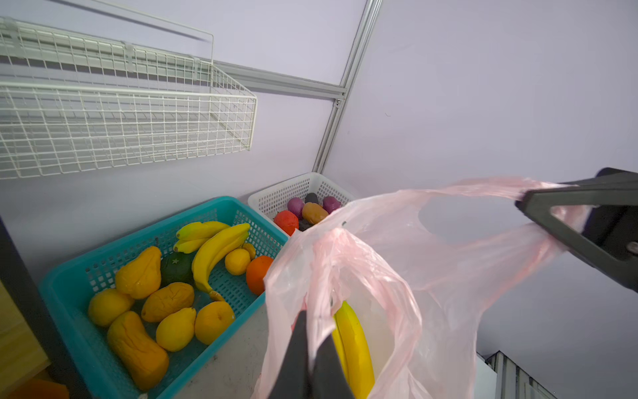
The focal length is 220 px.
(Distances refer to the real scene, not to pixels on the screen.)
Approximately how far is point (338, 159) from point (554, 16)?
569 millimetres

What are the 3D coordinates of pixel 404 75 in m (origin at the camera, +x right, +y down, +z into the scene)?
(0.248, -0.308, 0.609)

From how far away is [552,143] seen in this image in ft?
1.497

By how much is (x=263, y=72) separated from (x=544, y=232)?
498 millimetres

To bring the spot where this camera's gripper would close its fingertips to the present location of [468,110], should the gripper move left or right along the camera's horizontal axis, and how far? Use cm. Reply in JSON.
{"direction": "right", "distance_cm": 37.2}

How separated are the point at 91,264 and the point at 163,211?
16.0 centimetres

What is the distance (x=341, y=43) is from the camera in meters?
0.619

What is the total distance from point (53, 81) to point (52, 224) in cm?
23.3

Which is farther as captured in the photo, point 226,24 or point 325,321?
point 226,24

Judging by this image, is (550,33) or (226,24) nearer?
(226,24)

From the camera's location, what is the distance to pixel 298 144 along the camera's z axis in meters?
0.724

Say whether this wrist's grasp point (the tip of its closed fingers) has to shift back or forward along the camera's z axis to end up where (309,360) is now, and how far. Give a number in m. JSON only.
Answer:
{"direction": "back", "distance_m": 0.026}

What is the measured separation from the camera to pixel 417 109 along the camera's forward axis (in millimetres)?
606

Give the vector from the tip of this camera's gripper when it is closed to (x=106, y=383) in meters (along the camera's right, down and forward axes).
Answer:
(-0.243, 0.155, 0.169)

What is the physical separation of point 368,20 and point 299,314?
744 millimetres

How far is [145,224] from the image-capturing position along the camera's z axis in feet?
1.617

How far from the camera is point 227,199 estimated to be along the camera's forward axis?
1.872ft

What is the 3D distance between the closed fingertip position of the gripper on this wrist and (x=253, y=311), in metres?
0.332

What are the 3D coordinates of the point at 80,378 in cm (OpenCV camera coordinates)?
(-27.4, 20.1, 26.3)

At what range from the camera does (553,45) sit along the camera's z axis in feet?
1.399

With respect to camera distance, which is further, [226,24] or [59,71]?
[226,24]

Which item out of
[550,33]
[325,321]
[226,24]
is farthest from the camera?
[550,33]

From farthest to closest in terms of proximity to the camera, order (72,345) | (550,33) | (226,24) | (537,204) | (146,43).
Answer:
1. (550,33)
2. (226,24)
3. (146,43)
4. (72,345)
5. (537,204)

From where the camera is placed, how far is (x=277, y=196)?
0.706m

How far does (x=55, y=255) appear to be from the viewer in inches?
15.84

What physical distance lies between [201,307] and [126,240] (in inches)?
7.13

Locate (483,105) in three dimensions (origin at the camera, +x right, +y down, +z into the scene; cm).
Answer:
(39.2, -19.6, 51.3)
